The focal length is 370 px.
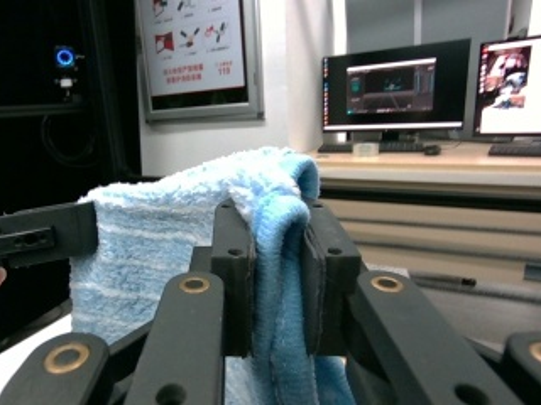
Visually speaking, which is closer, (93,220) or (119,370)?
(119,370)

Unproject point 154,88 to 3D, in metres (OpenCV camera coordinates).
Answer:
(-0.548, -0.540, 1.690)

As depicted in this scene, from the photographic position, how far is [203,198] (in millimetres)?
126

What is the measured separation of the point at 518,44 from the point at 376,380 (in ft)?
5.657

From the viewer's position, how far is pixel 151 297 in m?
0.159

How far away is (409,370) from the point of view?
5.1 centimetres

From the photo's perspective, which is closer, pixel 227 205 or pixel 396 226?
pixel 227 205

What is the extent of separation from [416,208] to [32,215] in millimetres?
1401

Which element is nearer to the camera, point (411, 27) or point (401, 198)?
point (401, 198)

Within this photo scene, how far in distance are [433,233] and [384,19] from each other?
1.099 m

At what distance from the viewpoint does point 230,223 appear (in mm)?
91

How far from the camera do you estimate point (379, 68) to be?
1695mm

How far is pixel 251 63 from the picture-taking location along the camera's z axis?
4.816 ft

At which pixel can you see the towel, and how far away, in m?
[168,245], 0.151 m

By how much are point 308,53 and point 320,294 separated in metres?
1.709

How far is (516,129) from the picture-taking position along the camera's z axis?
4.891 feet

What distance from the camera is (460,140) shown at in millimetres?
1686

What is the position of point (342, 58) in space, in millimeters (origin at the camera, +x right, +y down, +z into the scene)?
(333, -680, 1758)
